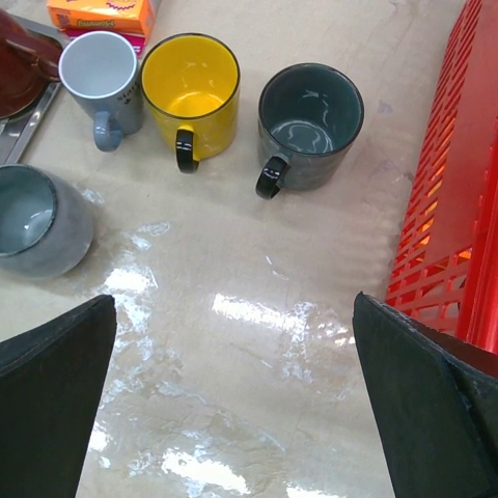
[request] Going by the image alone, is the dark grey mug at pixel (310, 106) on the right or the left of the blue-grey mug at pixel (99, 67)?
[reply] right
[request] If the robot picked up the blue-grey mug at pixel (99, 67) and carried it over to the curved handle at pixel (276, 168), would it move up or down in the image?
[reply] down
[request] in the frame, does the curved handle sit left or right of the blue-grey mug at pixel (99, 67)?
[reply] right
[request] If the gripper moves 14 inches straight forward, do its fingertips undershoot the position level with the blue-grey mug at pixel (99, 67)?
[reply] no
